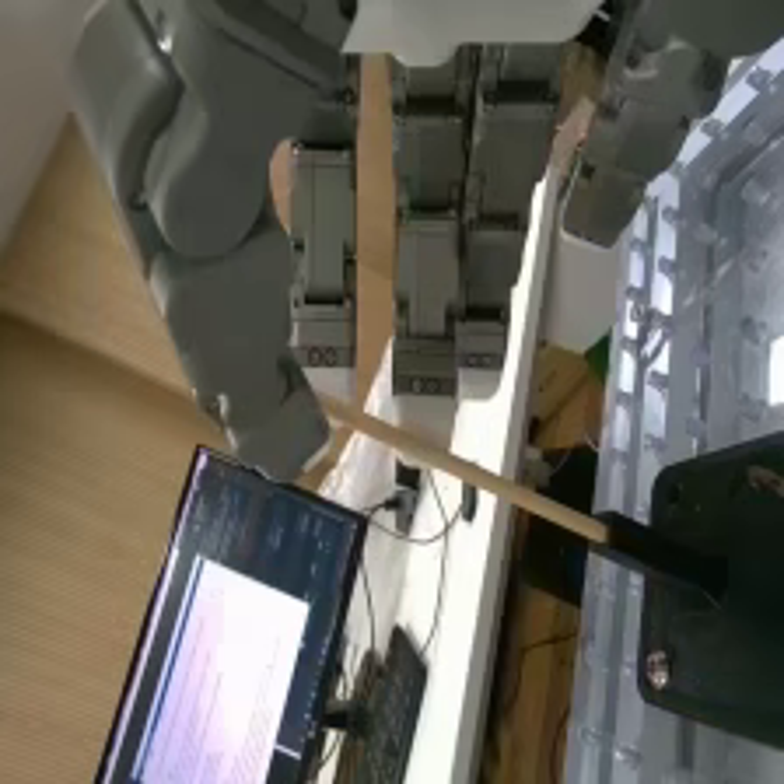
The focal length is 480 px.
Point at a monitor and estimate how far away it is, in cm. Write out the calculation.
Position in the image: (229, 680)
Endpoints: (149, 615), (333, 671)
Size in the image = sqrt((333 - 149)**2 + (671 - 615)**2) = 192 px
Real size ~ 32.2 cm
Distance from the camera = focal length * real size / size in the image = 480 * 32.2 / 192 = 80.5 cm
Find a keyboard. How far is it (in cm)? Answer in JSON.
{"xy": [397, 698], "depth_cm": 64.6}
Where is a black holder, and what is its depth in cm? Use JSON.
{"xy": [712, 554], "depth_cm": 16.4}
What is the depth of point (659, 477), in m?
0.198
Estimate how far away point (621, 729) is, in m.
0.199
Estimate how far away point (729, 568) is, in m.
0.159
